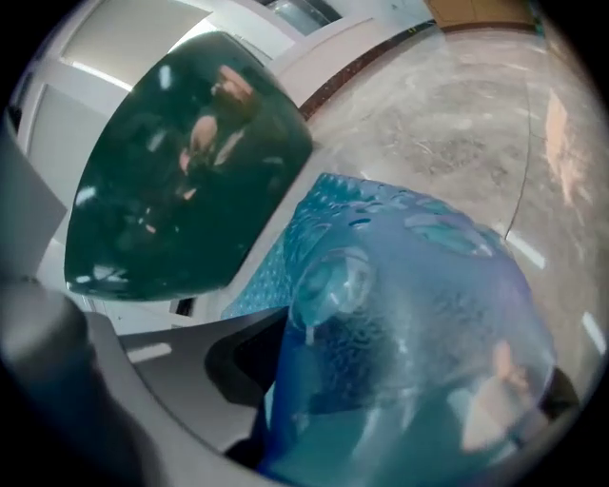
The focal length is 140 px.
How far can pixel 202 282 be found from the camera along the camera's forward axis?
16.95 inches

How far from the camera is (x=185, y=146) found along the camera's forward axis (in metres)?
0.246

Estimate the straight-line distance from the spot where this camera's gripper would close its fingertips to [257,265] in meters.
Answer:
0.338

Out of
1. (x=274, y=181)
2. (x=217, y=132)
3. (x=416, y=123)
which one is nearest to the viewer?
(x=416, y=123)

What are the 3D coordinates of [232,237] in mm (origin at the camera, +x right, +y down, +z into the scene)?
(-223, -4, 422)

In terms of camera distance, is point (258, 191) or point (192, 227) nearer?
point (192, 227)

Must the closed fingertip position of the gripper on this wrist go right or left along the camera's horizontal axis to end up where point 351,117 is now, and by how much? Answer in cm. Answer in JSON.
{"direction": "right", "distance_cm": 17.7}

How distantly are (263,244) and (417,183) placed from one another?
1.364 feet

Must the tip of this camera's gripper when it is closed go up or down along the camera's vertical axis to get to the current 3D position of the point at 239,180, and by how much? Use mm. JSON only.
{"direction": "up", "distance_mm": 215}

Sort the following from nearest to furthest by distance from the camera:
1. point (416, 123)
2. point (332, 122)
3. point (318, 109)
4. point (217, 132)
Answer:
point (416, 123)
point (217, 132)
point (332, 122)
point (318, 109)

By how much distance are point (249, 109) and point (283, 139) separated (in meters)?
0.130

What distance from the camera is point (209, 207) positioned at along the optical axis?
343 mm

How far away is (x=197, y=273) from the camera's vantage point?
40.1 centimetres

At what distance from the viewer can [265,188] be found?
0.425 m

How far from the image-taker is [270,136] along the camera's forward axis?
36.3cm

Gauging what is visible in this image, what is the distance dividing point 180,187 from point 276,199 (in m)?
0.283

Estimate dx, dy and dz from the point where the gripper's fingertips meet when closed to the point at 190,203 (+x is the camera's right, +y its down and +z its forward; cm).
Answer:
(-28.3, -14.4, 20.0)

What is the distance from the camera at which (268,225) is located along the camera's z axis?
46.7 cm

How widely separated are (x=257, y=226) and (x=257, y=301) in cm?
24.6

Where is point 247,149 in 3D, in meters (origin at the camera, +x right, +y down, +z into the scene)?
(-0.154, -0.244, 0.343)

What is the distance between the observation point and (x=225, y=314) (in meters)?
0.429

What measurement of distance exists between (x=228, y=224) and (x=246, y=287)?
0.194m

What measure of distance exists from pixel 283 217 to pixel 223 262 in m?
0.257

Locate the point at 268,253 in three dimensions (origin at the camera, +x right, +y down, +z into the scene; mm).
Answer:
(-94, 40, 374)

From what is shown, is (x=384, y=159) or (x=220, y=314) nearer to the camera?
(x=384, y=159)

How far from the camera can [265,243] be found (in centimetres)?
43.1

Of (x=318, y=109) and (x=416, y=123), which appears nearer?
(x=416, y=123)
